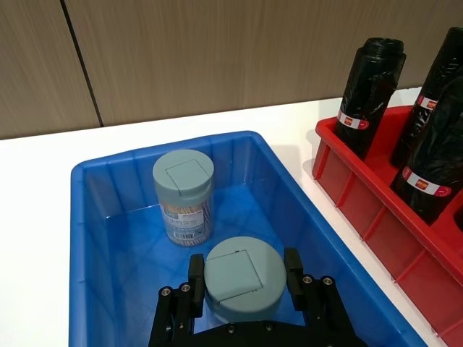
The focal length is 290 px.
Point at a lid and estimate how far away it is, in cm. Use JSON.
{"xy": [184, 171], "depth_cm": 22.4}
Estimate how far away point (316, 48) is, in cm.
44.8
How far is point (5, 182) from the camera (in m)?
0.327
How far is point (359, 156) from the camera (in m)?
0.309
